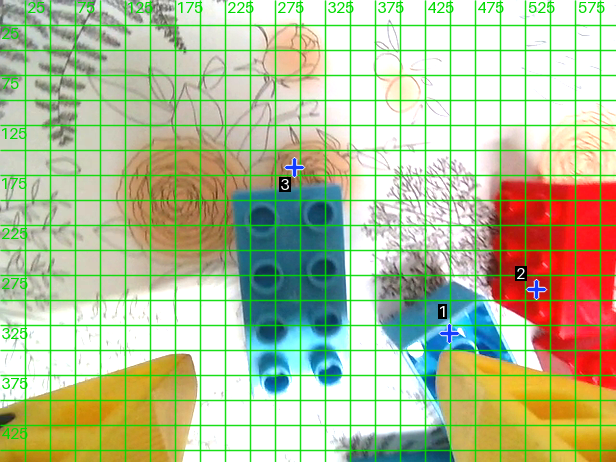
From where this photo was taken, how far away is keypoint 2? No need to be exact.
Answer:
121 millimeters.
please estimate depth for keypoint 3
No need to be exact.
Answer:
124 millimeters.
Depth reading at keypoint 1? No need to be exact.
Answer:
121 millimeters.
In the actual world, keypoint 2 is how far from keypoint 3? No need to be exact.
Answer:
89 millimeters.
